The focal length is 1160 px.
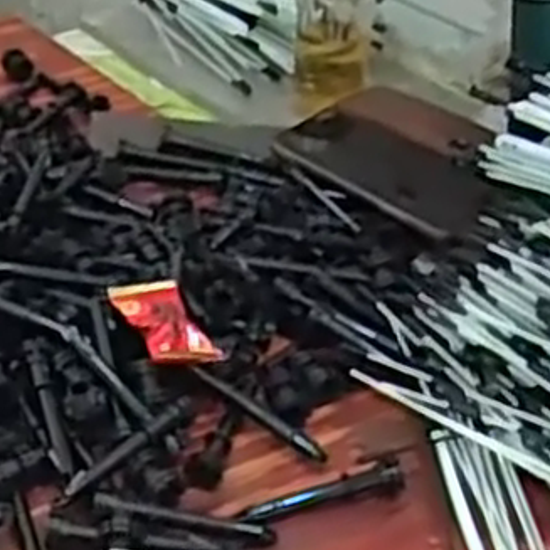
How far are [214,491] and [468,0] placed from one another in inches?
24.60

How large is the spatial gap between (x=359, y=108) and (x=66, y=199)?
314 mm

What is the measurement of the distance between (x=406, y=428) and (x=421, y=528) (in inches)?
2.67

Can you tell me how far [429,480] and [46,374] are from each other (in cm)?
22.5

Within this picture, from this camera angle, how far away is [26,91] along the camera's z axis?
103.3 centimetres

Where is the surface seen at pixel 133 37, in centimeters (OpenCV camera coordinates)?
(-14.6, -24.5, 120.6)

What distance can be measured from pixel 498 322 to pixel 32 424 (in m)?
0.281

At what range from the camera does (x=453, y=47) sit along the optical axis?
1128 mm

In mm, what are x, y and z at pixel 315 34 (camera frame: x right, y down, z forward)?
(35, -216, 1067)

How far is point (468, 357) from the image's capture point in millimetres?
703

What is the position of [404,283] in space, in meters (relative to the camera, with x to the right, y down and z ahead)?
(0.082, 0.006, 0.754)

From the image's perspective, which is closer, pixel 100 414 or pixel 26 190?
pixel 100 414

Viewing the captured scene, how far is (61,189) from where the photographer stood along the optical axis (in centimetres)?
85.4

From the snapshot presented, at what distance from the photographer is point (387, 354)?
72.2 cm

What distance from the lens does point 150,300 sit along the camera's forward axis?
697 mm

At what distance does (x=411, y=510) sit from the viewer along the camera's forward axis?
0.640 m

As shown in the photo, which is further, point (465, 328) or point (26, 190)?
point (26, 190)

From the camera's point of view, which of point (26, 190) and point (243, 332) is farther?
point (26, 190)

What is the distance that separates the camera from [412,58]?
1.170 m

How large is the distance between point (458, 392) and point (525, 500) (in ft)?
0.250

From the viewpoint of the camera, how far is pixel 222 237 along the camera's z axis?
80.8cm
